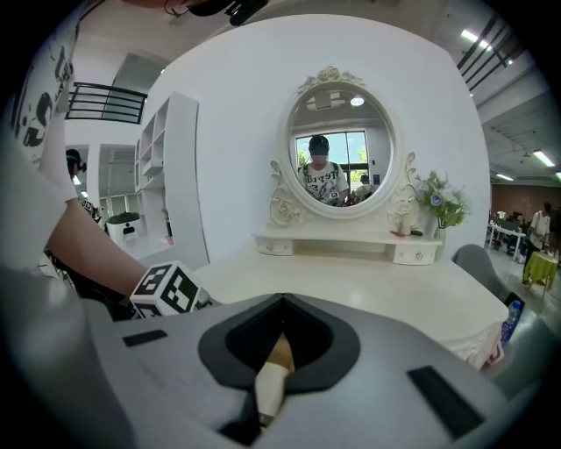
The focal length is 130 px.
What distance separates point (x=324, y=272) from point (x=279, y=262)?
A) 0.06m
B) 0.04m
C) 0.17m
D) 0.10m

C)

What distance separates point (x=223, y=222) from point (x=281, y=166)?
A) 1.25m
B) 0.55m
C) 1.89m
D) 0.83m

B)

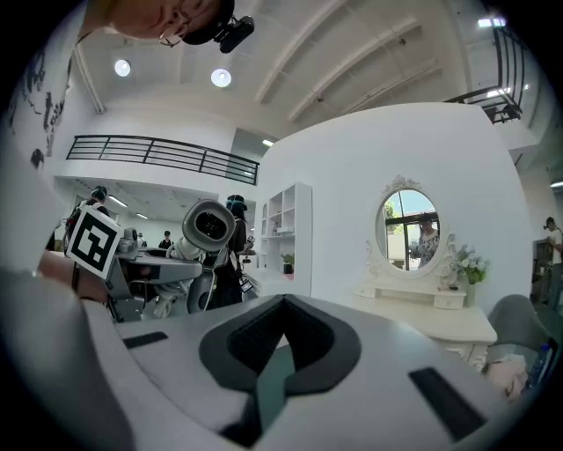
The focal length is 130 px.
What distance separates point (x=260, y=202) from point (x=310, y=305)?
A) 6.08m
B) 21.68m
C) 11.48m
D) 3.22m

D)

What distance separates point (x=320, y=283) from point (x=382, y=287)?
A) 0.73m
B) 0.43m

A)

